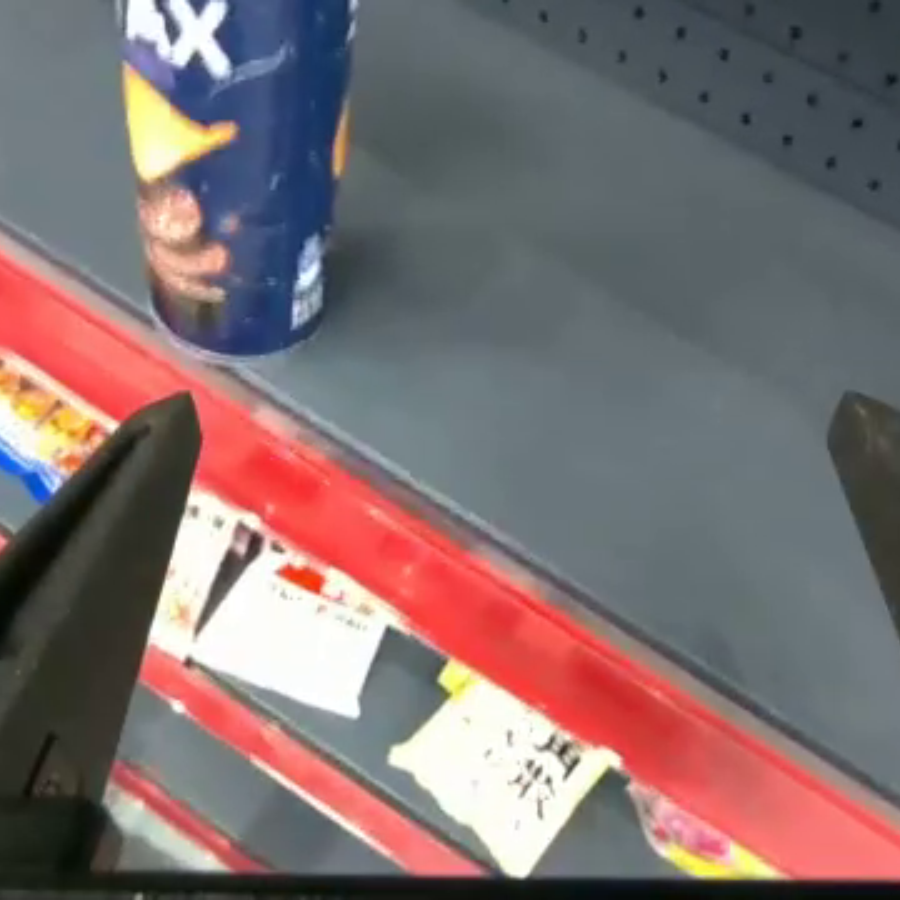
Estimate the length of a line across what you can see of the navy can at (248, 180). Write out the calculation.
Real size: about 5.3 cm
Edges: (141, 180), (336, 180)
Size in the image = 336 - 141 = 195 px
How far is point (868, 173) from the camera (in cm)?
42.5
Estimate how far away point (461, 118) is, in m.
0.410
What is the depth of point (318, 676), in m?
0.645
